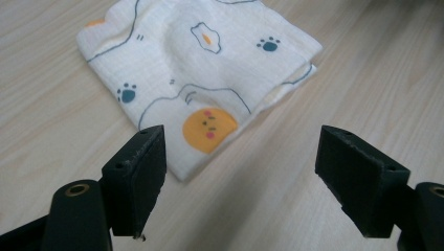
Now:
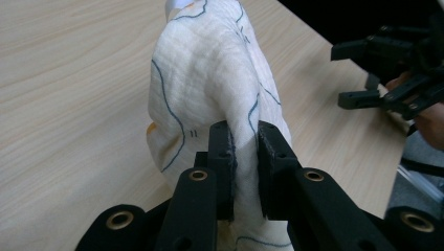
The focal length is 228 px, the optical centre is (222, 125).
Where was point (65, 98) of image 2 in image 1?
[23, 58]
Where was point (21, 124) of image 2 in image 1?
out of view
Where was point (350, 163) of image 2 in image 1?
[419, 83]
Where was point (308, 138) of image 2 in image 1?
[345, 58]
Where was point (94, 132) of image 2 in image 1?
[56, 90]
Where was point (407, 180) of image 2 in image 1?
out of view
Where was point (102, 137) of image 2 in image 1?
[64, 94]
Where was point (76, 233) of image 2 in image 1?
[35, 206]
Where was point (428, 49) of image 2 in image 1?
out of view
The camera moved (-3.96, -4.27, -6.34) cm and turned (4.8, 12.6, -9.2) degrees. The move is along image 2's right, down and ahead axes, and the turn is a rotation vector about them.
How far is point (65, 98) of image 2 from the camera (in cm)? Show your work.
In image 1: (23, 58)
Lens distortion: small
Corrected for the turn = (23, 58) rotated by (-4.8, -12.6, 9.2) degrees = (-62, 22)
Disparity in x = -62 - 65 = -127 px
Pixels from centre = -62 - 222 = -284 px
Depth = (focal length * move right - pixels from centre * move ahead) / disparity = (228 * (-3.96) - (-284) * (-6.34)) / (-127) = (-902.88 - 1800.56) / (-127) = -2703.44 / (-127) = 21.3 cm
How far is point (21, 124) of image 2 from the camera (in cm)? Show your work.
In image 1: out of view, so can't triangulate
Estimated depth ≈ 19.0 cm
